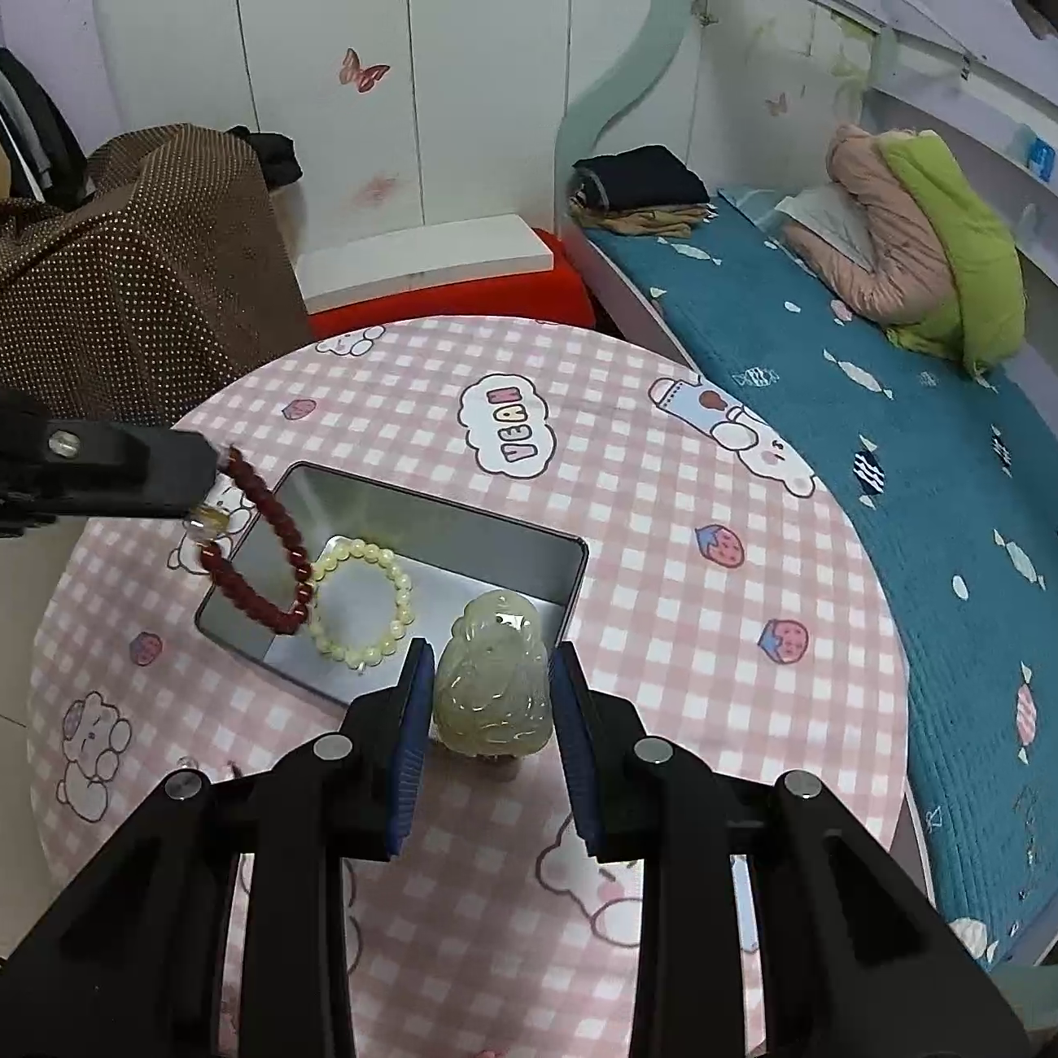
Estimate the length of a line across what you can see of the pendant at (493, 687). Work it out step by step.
Actual size ≈ 4.4 cm
Opposite edges: (493, 589), (493, 758)
Apparent size = 758 - 589 = 169 px
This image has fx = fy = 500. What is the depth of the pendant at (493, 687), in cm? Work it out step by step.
Depth = focal length * actual size / apparent size = 500 * 4.4 / 169 = 13.0 cm
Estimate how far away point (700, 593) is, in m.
0.252
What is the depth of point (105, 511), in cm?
9.4
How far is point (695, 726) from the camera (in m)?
0.213
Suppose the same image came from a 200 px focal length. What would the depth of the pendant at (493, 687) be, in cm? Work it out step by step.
Depth = focal length * actual size / apparent size = 200 * 4.4 / 169 = 5.2 cm
